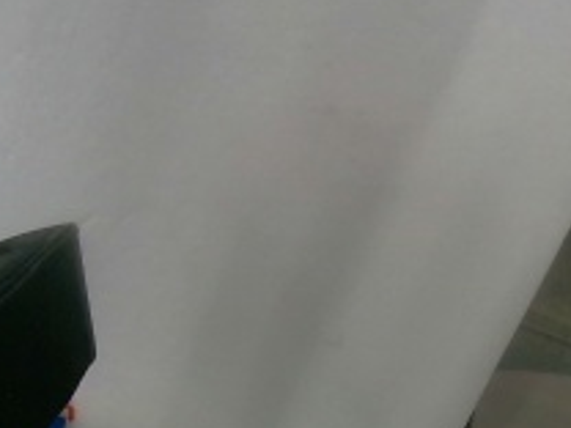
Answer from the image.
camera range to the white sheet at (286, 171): 0.189m.
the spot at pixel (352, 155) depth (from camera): 0.186m.
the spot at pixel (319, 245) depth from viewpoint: 0.197m.
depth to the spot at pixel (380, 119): 0.182m.
